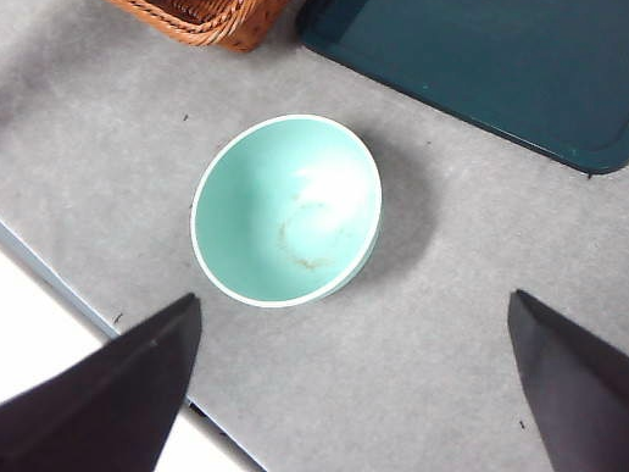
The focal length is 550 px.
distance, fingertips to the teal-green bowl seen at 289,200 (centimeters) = 26.3
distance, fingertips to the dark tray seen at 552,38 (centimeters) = 31.5
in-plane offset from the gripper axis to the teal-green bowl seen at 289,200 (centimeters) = left 4.6, then down 8.1
